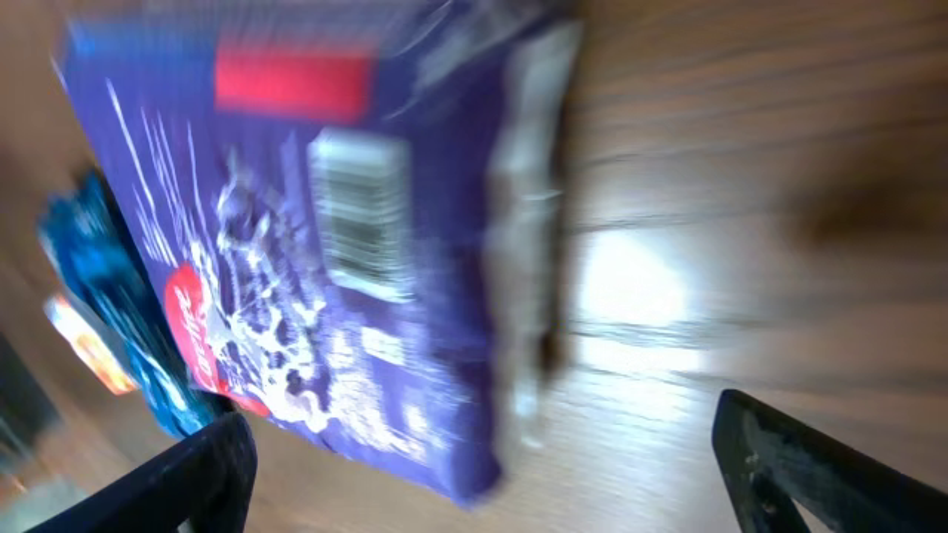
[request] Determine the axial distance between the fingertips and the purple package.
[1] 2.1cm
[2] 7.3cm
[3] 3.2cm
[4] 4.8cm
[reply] [3]
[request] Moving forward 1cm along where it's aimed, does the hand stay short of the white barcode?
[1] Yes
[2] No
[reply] [1]
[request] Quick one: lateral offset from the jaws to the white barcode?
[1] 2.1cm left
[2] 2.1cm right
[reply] [1]
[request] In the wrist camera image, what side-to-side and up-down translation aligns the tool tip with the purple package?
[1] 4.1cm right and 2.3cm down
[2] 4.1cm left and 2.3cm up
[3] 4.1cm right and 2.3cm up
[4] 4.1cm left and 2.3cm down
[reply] [2]
